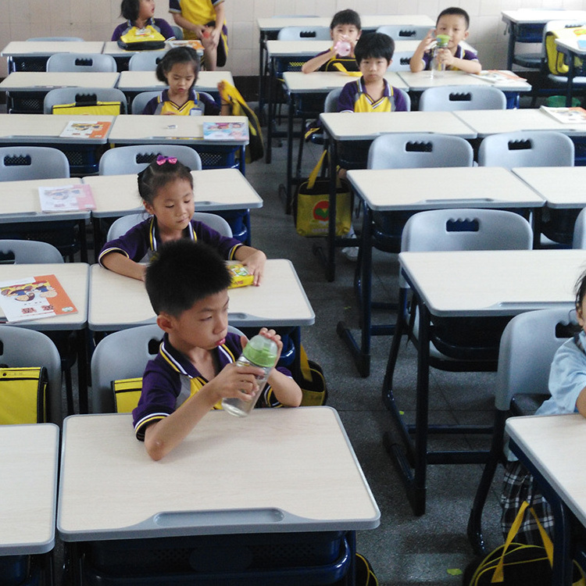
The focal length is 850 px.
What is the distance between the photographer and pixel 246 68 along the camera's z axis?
741 centimetres

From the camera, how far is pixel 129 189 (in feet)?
10.2

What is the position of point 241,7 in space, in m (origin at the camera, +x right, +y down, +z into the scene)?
(-0.44, -2.44, 7.22)

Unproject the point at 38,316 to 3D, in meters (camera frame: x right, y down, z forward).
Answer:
(-0.66, 0.06, 2.20)

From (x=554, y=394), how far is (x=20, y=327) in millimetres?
1264

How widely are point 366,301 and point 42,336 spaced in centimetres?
145

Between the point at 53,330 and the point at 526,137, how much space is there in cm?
220

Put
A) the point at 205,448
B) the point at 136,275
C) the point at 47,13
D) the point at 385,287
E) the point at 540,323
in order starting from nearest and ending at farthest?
the point at 205,448, the point at 540,323, the point at 136,275, the point at 385,287, the point at 47,13

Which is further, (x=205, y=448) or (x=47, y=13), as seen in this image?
(x=47, y=13)

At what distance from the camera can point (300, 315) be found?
2230mm

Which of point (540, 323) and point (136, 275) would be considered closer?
point (540, 323)

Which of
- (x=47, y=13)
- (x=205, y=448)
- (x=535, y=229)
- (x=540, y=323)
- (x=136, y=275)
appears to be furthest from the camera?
(x=47, y=13)

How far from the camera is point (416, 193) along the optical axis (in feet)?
10.1

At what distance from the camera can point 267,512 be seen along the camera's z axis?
1.48 metres

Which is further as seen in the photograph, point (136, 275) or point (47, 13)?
point (47, 13)

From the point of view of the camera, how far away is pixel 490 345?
2.35m

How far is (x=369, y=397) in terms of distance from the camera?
306 centimetres

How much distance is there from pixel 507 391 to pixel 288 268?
2.65 ft

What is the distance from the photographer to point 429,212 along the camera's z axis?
2.69 m

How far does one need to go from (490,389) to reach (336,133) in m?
1.36

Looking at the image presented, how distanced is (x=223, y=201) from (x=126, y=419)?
1371 mm

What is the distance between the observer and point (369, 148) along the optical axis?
353cm

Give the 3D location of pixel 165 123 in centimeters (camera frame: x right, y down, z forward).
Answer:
(-59, -78, 390)
